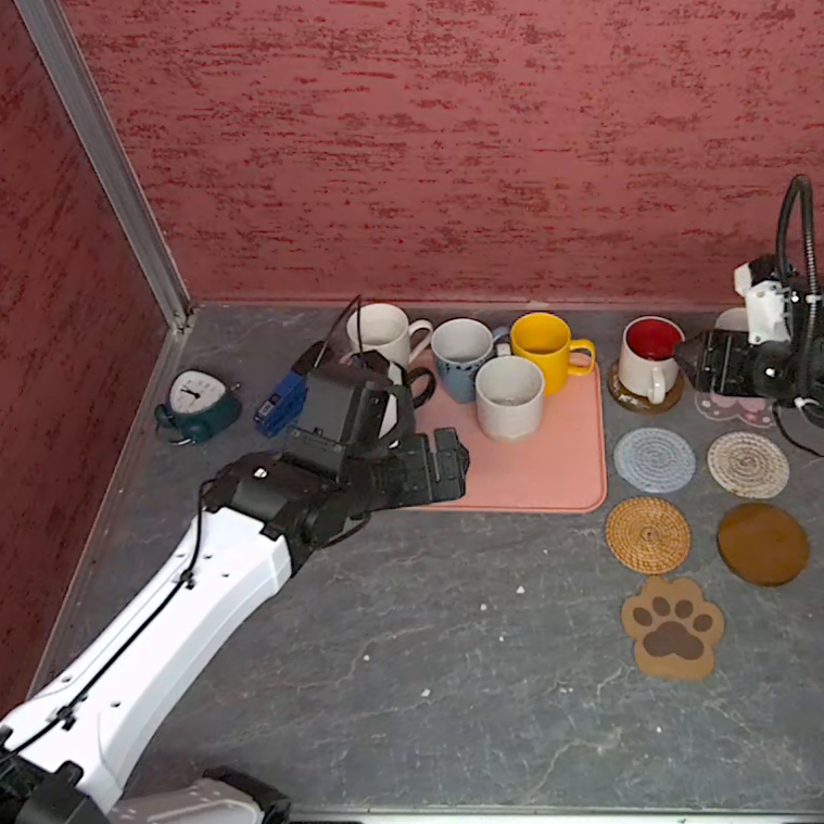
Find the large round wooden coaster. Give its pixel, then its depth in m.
(762, 544), 0.978 m
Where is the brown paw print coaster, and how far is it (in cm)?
(674, 631), 91.2 cm
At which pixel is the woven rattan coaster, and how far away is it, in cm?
(647, 535), 98.4 cm
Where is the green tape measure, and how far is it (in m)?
(200, 405), 1.063 m
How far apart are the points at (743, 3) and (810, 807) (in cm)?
86.5
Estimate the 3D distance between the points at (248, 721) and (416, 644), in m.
0.19
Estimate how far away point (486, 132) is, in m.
1.02
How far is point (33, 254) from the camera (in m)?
0.91
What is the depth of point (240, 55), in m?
0.95
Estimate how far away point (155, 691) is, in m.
0.46
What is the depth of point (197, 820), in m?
0.57
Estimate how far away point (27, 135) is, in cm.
90.4
